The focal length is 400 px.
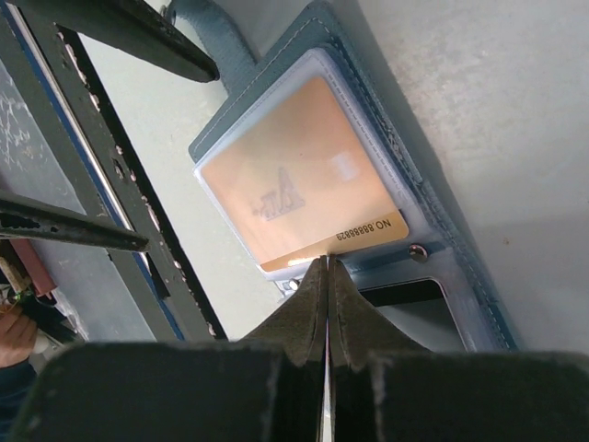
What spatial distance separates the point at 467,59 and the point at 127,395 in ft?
0.318

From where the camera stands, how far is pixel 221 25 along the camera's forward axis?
0.476 feet

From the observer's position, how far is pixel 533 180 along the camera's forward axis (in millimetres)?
93

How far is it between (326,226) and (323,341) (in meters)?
0.065

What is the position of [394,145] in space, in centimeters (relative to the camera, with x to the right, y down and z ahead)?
(2.8, -2.1, 11.0)

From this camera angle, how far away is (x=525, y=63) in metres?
0.084

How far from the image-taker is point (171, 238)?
0.266m

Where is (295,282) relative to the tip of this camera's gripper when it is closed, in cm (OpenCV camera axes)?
(-1.2, 1.0, 2.8)

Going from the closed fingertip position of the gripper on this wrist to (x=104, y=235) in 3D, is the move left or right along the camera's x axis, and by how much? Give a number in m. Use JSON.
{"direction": "left", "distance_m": 0.071}

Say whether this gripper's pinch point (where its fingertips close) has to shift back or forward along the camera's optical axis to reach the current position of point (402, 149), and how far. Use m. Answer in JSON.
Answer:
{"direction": "back", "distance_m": 0.039}

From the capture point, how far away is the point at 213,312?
27.4cm

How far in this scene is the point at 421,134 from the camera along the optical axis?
0.358 feet

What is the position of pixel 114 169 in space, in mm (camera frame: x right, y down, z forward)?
(-118, -34, 274)

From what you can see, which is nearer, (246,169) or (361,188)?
(361,188)

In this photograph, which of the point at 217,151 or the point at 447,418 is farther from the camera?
the point at 217,151

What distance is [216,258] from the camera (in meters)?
0.234

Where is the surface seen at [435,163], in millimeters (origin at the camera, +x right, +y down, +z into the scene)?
(40, -16, 110)

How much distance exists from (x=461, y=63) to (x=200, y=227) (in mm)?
172

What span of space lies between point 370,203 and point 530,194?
0.044 metres

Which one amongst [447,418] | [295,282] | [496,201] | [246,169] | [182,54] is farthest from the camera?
[295,282]

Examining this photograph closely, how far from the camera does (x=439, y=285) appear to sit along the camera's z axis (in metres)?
0.114

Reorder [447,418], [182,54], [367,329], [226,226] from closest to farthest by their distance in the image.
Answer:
[447,418] < [367,329] < [182,54] < [226,226]

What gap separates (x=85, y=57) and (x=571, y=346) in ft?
0.886

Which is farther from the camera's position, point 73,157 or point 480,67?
point 73,157

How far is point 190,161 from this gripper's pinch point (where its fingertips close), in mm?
97

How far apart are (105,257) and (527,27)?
37.1 cm

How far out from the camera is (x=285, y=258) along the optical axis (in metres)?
0.166
